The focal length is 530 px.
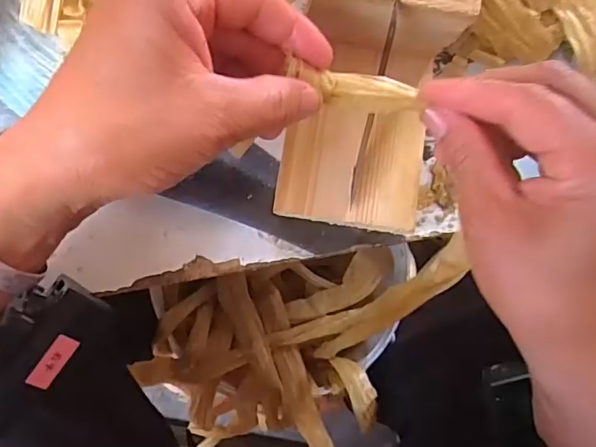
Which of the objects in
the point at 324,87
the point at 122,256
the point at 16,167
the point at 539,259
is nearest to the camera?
the point at 16,167

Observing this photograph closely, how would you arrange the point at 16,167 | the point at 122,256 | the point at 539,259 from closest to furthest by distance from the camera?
1. the point at 16,167
2. the point at 539,259
3. the point at 122,256

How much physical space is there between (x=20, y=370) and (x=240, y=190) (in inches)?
5.21

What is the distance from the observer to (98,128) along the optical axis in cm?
16.8

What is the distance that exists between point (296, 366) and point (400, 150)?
0.946 ft

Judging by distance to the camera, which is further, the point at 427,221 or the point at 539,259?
the point at 427,221

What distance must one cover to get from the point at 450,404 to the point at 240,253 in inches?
9.49

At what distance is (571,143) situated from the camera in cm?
18.9

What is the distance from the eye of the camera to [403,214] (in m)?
0.277

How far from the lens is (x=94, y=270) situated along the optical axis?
0.270 metres

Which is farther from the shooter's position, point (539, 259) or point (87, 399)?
point (87, 399)

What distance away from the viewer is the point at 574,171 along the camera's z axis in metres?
0.188

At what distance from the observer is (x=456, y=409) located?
0.417 meters

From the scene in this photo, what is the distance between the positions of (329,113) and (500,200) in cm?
10.7

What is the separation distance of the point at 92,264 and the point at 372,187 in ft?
0.492

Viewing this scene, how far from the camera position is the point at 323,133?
0.917 ft

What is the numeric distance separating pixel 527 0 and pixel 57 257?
28.4cm

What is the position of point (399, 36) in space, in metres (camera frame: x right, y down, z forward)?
(0.050, -0.092, 0.264)

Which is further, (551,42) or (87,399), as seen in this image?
(87,399)

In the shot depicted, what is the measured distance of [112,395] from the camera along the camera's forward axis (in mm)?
363

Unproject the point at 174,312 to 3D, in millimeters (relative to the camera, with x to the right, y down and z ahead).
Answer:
(-119, 86, 509)

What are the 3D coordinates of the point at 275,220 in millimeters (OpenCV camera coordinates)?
(-12, -2, 282)

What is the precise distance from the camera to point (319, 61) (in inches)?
8.91
